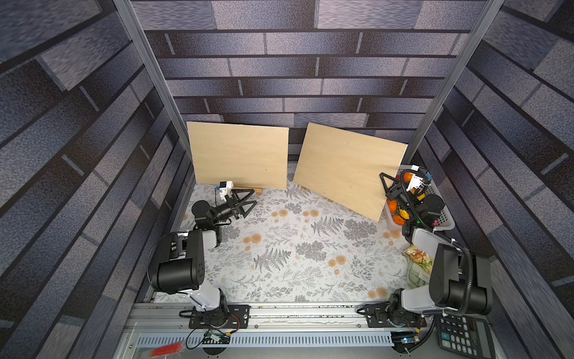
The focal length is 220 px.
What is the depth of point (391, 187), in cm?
76.3
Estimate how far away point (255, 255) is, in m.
0.90
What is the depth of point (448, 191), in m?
0.93
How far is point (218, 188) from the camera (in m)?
0.82
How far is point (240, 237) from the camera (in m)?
0.94
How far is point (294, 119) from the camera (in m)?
1.08
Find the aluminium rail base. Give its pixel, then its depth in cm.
(413, 331), 73.1 cm
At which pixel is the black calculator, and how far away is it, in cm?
(462, 333), 70.7 cm
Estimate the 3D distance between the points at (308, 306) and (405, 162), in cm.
94.5
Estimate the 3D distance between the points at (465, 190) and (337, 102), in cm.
63.1
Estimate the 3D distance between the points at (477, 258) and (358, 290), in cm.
45.3
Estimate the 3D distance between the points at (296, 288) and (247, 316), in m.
0.20
